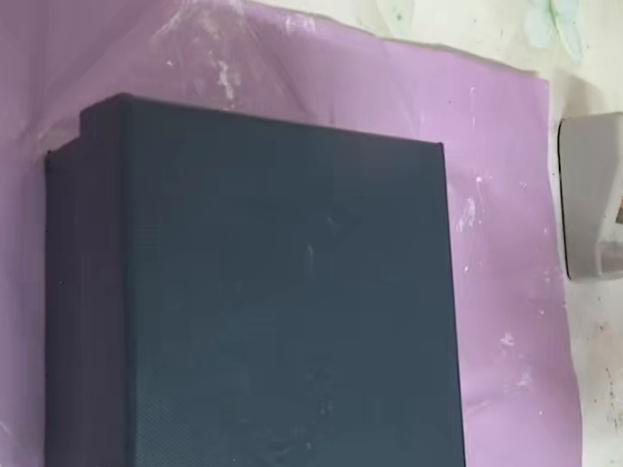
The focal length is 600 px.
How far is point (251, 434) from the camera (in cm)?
17.3
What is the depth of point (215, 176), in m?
0.174
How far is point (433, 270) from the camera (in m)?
0.235
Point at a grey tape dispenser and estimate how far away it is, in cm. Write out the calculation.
Location: (602, 184)
Edges: (603, 113), (614, 278)
Span in pixels = sqrt((614 - 603)**2 + (278 - 113)**2) = 165 px
Actual span ~ 11.4 cm
Distance from the camera = focal length * actual span / span in pixels = 600 * 11.4 / 165 = 41.5 cm
